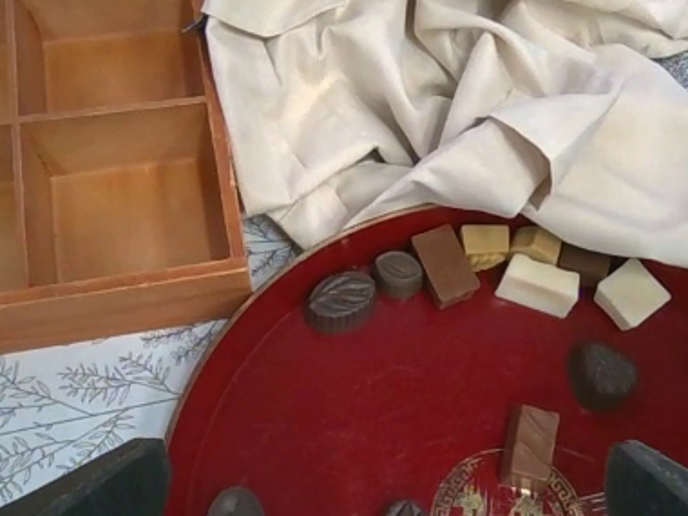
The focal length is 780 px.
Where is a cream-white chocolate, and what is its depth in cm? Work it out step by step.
Position in the image: (632, 296)
Opposite edges: (609, 314), (652, 275)
Size in the image = √((652 - 609)² + (314 - 275)²) = 58 px
Physical size ≈ 2.9 cm
Depth = focal length × physical size / size in the image = 780 × 2.9 / 58 = 39.0 cm
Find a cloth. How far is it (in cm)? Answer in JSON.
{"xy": [435, 42], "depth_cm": 39.3}
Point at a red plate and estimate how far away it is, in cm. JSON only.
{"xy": [348, 422], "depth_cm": 34.8}
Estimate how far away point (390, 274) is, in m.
0.362
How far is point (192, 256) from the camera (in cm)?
36.9
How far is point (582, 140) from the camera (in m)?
0.332
